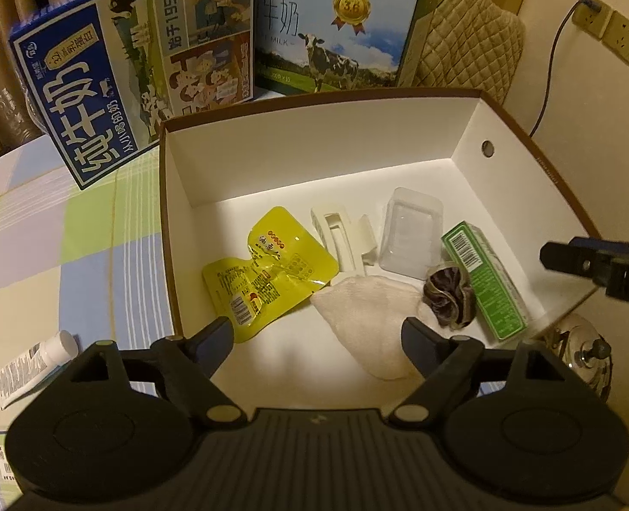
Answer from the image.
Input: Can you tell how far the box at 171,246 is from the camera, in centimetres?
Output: Estimated at 18 cm.
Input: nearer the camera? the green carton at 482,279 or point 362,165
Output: Pretty sure it's the green carton at 482,279.
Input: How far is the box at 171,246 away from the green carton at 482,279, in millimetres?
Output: Approximately 252 mm.
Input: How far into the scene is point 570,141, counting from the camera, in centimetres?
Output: Close to 52 cm.
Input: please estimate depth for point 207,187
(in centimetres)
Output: Depth: 31 cm.
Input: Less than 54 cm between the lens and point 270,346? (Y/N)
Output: Y.
